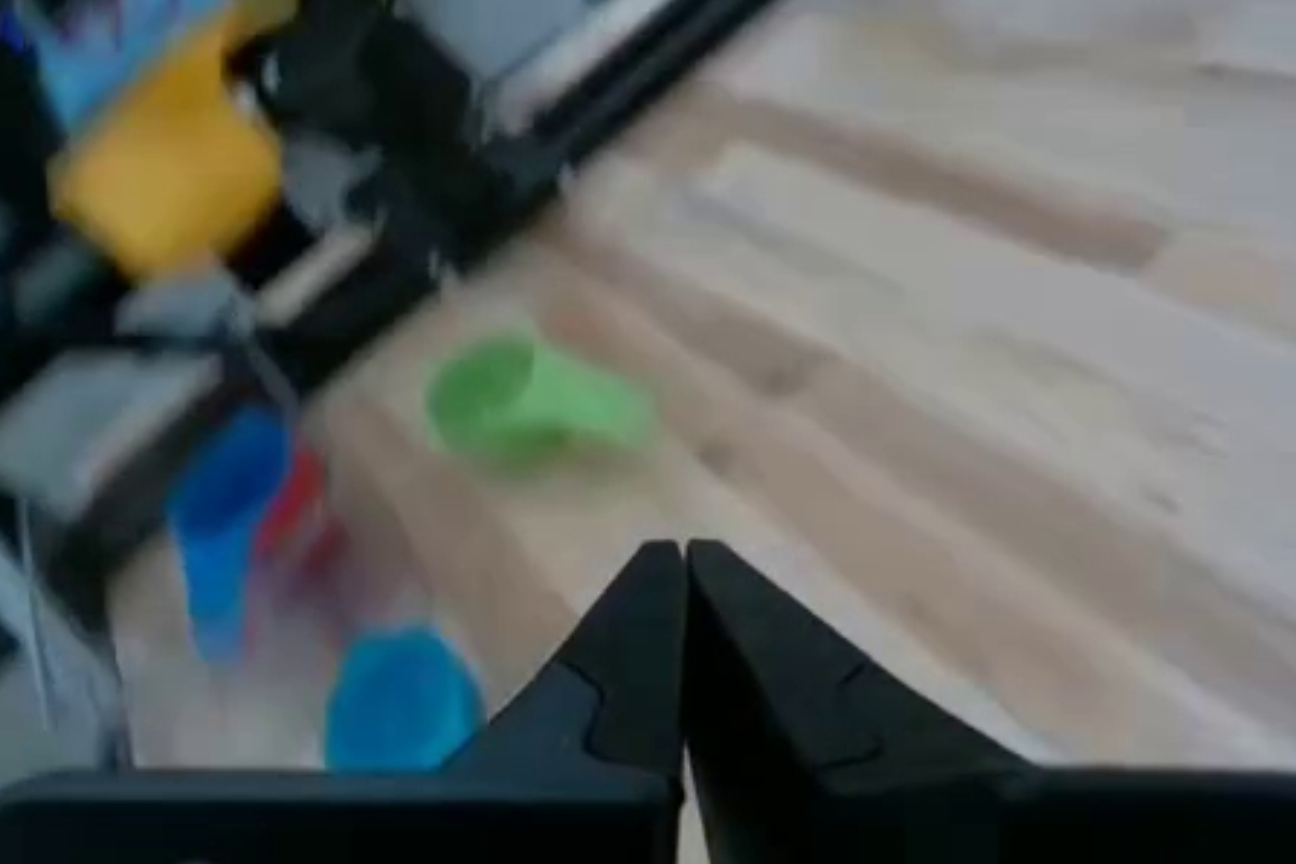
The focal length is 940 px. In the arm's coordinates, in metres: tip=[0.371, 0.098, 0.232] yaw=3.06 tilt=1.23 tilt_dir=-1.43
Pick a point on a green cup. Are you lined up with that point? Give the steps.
Green cup: at (517, 401)
Where the gripper would land if lowered straight down: below the image
Error right in the image ≈ -0.157 m
Error up in the image ≈ 0.276 m
Image right, in the arm's axes = (cos(yaw), sin(yaw)) = (cos(3.06), sin(3.06)) = (-0.997, 0.082)
Image up, in the arm's axes = (-sin(yaw), cos(yaw)) = (-0.082, -0.997)
Move = error right × image right + error up × image up = -0.157 × (-0.997, 0.082) + 0.276 × (-0.082, -0.997) = (0.134, -0.288) m
Goal = tip + move = (0.371, 0.098) + (0.134, -0.288) = (0.505, -0.190) m
Length of the move = √(0.134² + (-0.288)²) = 0.318 m
Lined up (within 0.02 m)? 0.318 ≥ 0.02, so no
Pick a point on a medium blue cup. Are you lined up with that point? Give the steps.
Medium blue cup: at (410, 703)
Where the gripper would land if lowered straight down: below the image
Error right in the image ≈ -0.227 m
Error up in the image ≈ 0.146 m
Image right, in the arm's axes = (cos(yaw), sin(yaw)) = (cos(3.06), sin(3.06)) = (-0.997, 0.082)
Image up, in the arm's axes = (-sin(yaw), cos(yaw)) = (-0.082, -0.997)
Move = error right × image right + error up × image up = -0.227 × (-0.997, 0.082) + 0.146 × (-0.082, -0.997) = (0.214, -0.164) m
Goal = tip + move = (0.371, 0.098) + (0.214, -0.164) = (0.585, -0.066) m
Length of the move = √(0.214² + (-0.164)²) = 0.270 m
Lined up (within 0.02 m)? 0.270 ≥ 0.02, so no
